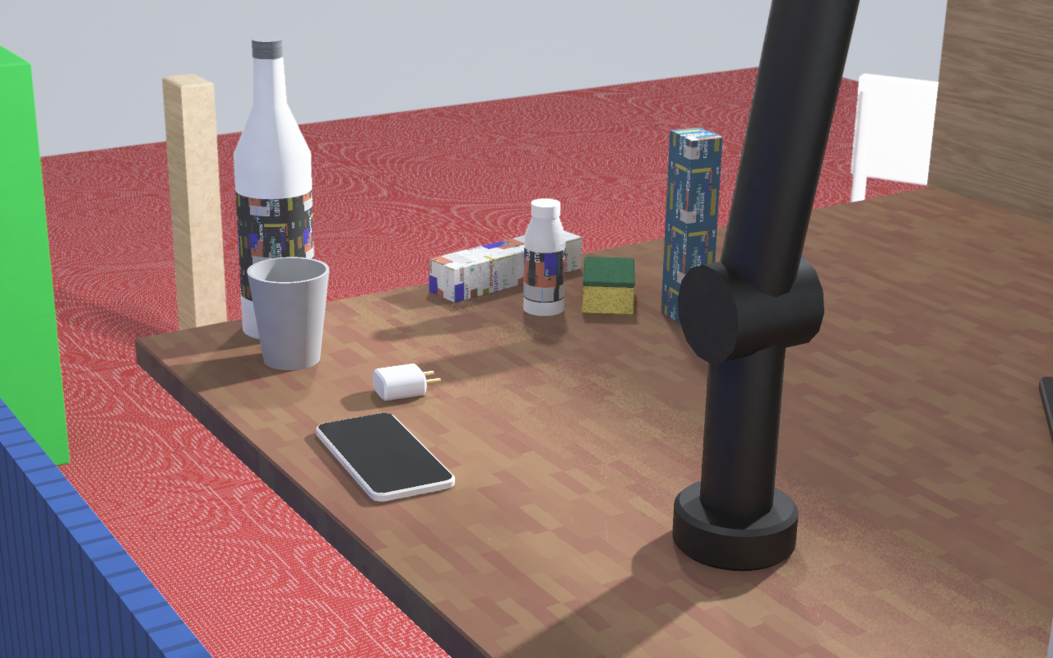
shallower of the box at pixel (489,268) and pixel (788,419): Pixel (788,419).
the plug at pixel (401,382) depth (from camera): 5 feet.
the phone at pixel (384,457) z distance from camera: 4 feet.
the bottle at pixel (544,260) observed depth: 5 feet.
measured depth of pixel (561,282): 5 feet.
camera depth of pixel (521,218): 17 feet.
